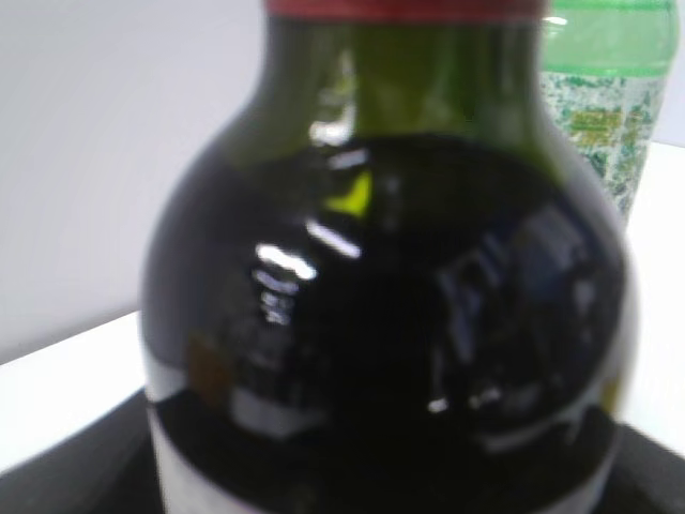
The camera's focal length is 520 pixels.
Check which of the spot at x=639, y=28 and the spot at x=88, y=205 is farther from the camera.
spot at x=88, y=205

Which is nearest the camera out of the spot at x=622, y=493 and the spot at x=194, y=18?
spot at x=622, y=493

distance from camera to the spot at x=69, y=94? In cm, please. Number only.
21.7

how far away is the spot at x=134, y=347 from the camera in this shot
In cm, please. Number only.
19.9

